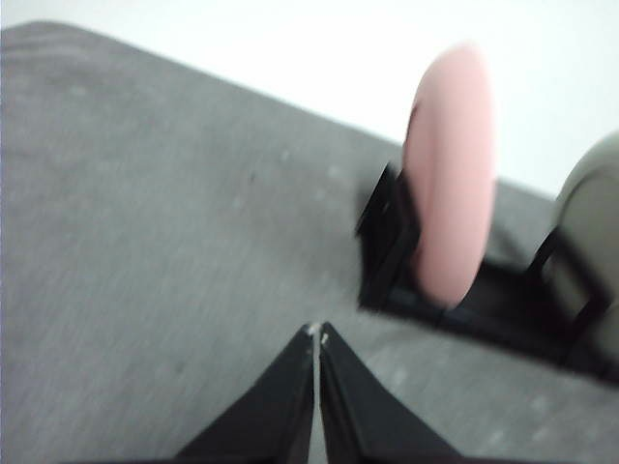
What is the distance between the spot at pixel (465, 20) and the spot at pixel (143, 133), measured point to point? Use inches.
19.1 inches
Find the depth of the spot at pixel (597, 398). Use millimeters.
377 millimeters
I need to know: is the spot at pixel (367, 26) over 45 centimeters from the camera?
yep
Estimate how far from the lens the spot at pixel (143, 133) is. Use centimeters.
47.1 centimeters
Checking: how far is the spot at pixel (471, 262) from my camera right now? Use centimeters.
29.5 centimeters
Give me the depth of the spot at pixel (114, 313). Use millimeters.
273 millimeters
